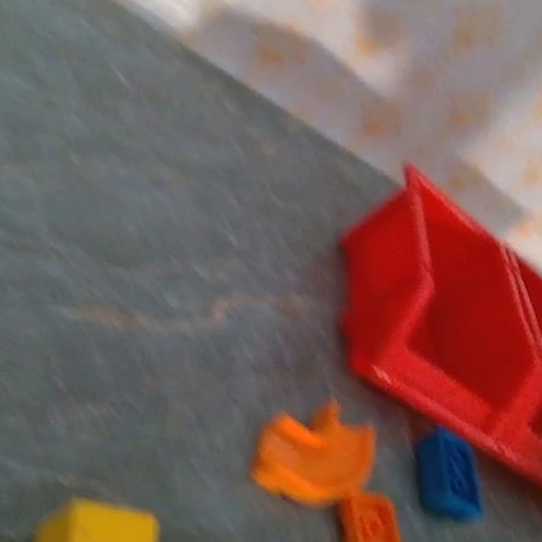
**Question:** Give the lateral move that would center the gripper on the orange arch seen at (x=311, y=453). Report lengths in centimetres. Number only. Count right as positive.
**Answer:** +2

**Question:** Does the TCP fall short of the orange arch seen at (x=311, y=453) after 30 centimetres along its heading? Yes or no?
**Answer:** no

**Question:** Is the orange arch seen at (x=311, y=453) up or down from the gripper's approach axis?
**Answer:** down

